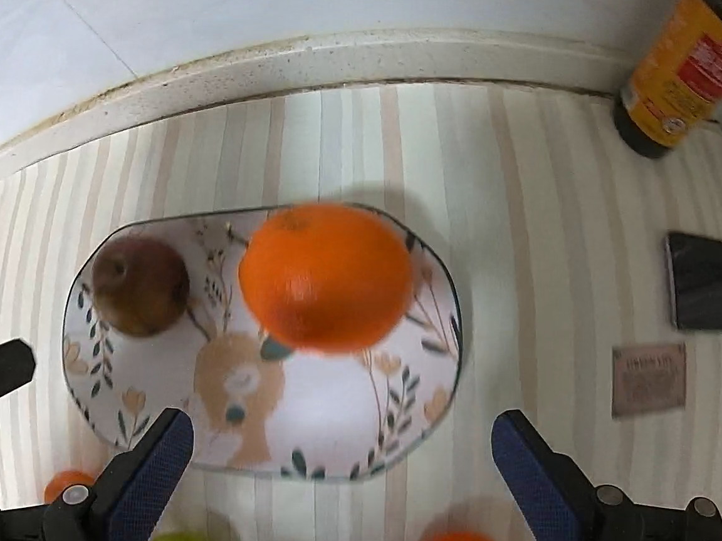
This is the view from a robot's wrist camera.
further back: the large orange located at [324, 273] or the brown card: the brown card
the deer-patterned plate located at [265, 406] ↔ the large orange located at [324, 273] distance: 4.1 in
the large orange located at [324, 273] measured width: 3.2 in
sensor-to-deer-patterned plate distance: 8.9 in
